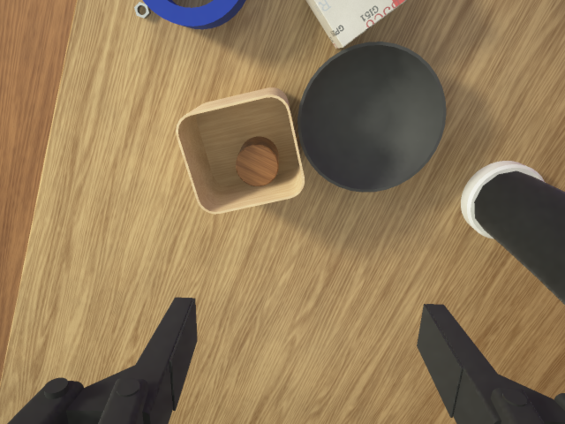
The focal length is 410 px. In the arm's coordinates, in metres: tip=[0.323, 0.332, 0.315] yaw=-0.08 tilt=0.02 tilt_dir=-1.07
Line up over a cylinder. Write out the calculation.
Cylinder: at (258, 162)
Where the gripper would land: (287, 131)
Error right in the image ≈ -0.030 m
Error up in the image ≈ -0.023 m
Image right, in the arm's axes = (cos(yaw), sin(yaw)) = (cos(-0.08), sin(-0.08)) = (0.997, -0.080)
Image up, in the arm's axes = (-sin(yaw), cos(yaw)) = (0.080, 0.997)
Move = error right * image right + error up * image up = -0.030 * (0.997, -0.080) + (-0.023) * (0.080, 0.997) = (-0.032, -0.021) m
Goal = tip + move = (0.323, 0.332) + (-0.032, -0.021) = (0.291, 0.311) m
Distance to move = sqrt((-0.032)^2 + (-0.021)^2) = 0.038 m
Lined up already (within 0.02 m)? 0.038 >= 0.02, so no
